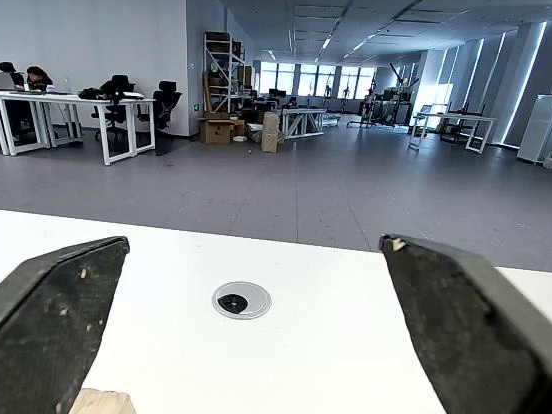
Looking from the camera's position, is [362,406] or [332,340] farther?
[332,340]

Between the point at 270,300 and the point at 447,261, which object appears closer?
the point at 447,261

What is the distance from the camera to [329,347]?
25.5cm

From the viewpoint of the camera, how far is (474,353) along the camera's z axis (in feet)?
0.19

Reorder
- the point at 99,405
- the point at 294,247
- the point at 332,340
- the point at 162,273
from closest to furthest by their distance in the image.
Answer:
1. the point at 99,405
2. the point at 332,340
3. the point at 162,273
4. the point at 294,247

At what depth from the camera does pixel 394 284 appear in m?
0.09

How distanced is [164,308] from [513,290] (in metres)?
0.28

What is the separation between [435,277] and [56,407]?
0.285ft

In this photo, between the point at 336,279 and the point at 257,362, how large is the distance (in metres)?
0.15

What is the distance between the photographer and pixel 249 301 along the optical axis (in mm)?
299

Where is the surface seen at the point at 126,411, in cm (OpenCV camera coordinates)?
(-8.6, 11.8, 16.4)

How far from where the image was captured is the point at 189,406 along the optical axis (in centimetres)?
19.3

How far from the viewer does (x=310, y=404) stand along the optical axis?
0.671ft

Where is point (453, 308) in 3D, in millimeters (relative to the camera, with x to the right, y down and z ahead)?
(37, 21, 66)

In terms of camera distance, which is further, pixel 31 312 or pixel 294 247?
pixel 294 247

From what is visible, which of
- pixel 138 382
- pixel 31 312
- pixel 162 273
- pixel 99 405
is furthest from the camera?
pixel 162 273

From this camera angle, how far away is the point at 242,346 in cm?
24.6

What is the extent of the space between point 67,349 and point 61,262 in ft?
0.06

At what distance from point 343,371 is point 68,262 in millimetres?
228

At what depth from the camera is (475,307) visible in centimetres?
6.0

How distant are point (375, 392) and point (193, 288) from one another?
190mm

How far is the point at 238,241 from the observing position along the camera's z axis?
414 mm

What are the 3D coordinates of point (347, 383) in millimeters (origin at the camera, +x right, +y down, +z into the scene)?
(53, 132, 224)
